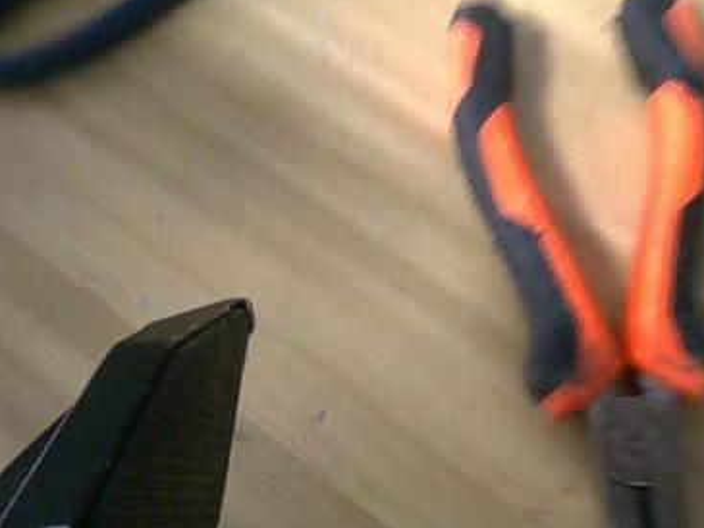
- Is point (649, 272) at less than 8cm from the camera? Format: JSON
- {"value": false}
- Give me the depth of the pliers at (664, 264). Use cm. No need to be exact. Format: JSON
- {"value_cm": 14}
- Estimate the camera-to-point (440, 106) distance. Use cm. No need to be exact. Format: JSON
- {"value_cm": 17}
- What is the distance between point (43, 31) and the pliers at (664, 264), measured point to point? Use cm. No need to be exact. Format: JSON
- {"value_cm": 16}
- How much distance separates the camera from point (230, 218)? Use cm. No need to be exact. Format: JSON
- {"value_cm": 17}
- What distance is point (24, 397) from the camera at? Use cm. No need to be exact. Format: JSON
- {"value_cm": 17}
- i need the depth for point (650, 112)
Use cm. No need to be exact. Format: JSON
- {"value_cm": 16}
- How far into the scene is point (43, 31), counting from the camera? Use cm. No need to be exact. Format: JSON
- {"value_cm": 19}
